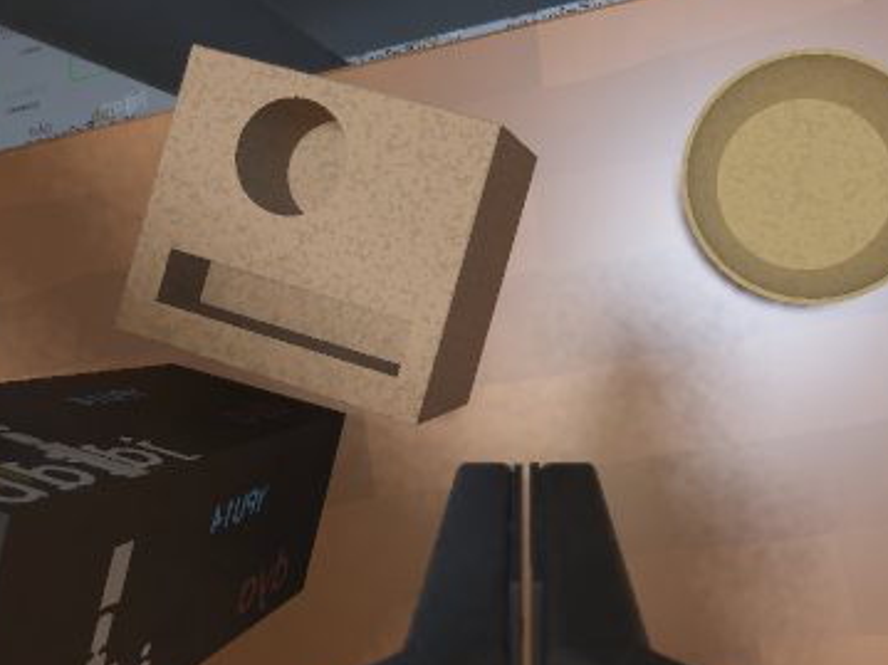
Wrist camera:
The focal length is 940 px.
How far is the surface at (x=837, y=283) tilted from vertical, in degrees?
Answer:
27
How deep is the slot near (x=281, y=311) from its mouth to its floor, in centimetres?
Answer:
2.2
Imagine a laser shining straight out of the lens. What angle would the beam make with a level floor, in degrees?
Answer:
75
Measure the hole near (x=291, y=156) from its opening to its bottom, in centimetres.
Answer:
3.2
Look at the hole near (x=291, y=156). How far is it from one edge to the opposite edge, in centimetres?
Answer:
3.1
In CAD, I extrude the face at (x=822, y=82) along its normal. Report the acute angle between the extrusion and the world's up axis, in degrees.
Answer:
60
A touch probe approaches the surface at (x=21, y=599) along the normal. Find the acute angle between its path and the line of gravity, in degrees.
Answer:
90
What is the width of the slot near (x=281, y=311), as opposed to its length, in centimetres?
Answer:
1.5
